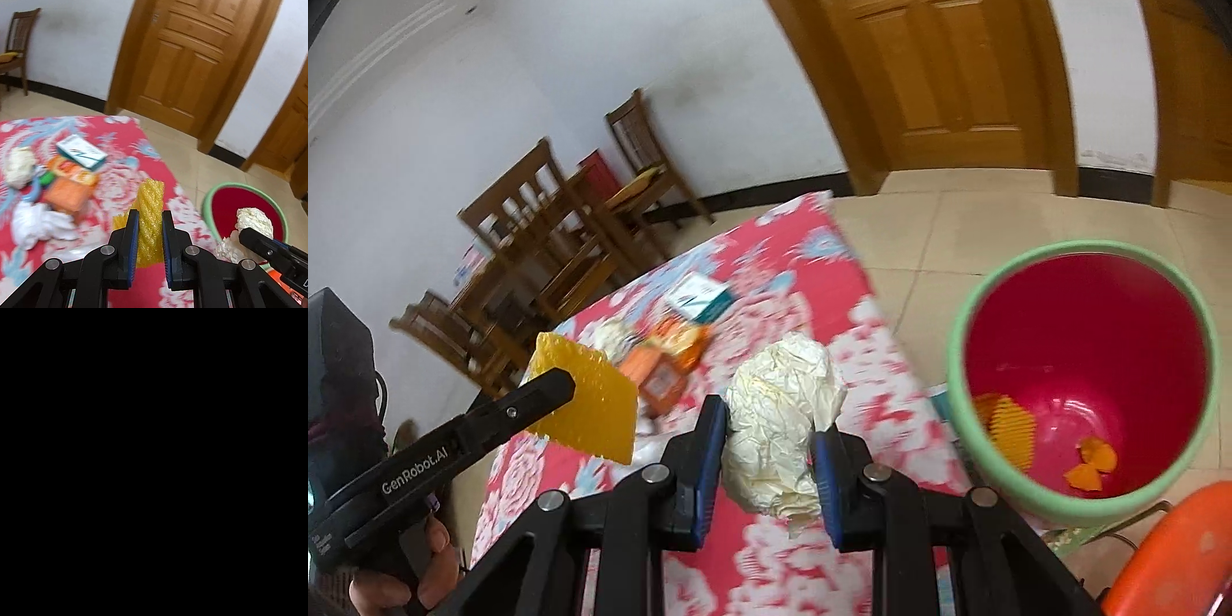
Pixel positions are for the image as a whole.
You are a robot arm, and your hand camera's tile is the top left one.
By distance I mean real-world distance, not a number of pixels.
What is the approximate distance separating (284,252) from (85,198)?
0.743 feet

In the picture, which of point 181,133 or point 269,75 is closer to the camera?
point 269,75

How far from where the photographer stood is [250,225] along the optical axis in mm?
156

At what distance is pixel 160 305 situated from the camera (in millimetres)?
165

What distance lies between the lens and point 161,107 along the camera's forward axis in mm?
1632

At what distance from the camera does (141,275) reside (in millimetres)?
193

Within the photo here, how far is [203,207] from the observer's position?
14.14 inches

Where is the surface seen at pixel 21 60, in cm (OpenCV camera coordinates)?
(-120.9, -89.5, 117.7)

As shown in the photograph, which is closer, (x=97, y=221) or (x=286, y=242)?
(x=97, y=221)

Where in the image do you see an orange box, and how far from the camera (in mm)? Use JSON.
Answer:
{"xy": [68, 196], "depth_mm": 203}

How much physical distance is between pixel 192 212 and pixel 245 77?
121.5 cm

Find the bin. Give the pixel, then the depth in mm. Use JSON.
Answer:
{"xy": [243, 199], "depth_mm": 453}

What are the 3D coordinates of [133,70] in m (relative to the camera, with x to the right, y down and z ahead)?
(-0.178, -0.740, 1.471)

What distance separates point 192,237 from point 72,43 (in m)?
1.651

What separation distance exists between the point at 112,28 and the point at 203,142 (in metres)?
1.207

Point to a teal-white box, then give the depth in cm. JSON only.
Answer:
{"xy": [81, 150], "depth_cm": 31.0}

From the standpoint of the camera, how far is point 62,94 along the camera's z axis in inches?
59.98

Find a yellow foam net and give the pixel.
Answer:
(150, 216)

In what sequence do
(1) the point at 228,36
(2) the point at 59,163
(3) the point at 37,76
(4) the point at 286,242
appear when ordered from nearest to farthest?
(2) the point at 59,163 < (4) the point at 286,242 < (1) the point at 228,36 < (3) the point at 37,76

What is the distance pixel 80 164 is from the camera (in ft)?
0.942

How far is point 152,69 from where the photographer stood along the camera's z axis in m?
1.465

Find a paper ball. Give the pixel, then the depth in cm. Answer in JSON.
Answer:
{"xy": [18, 164], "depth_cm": 21.2}
